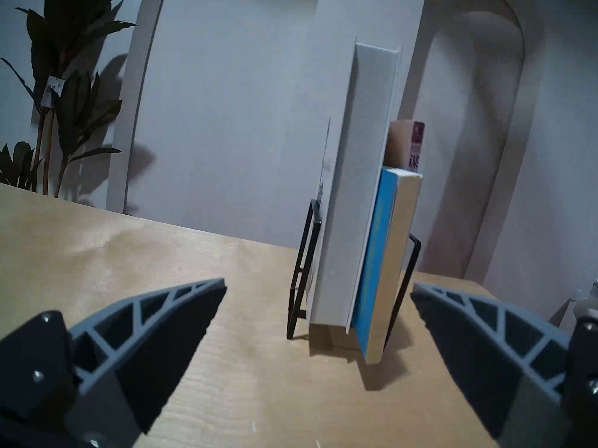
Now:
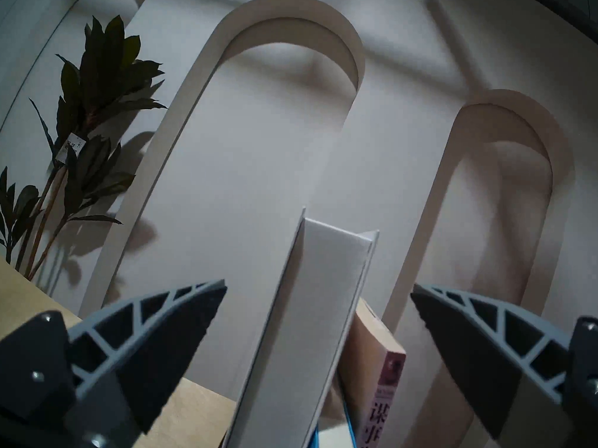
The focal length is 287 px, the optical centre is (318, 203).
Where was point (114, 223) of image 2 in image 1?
[112, 152]
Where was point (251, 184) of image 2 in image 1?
[234, 88]
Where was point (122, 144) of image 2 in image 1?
[99, 73]
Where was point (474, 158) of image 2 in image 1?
[448, 32]
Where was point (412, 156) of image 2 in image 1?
[388, 34]
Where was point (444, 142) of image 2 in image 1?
[418, 17]
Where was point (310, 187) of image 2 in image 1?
[292, 81]
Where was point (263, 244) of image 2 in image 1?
[258, 145]
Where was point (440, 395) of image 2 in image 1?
[434, 252]
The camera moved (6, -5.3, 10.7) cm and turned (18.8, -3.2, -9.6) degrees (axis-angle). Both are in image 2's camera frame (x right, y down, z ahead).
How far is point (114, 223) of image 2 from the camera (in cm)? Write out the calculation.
In image 1: (112, 152)
Lens distortion: too large to triangulate
Depth by eye ≈ 123.6 cm
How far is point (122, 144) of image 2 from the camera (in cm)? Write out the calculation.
In image 1: (99, 73)
Lens distortion: too large to triangulate
Depth by eye ≈ 126.4 cm
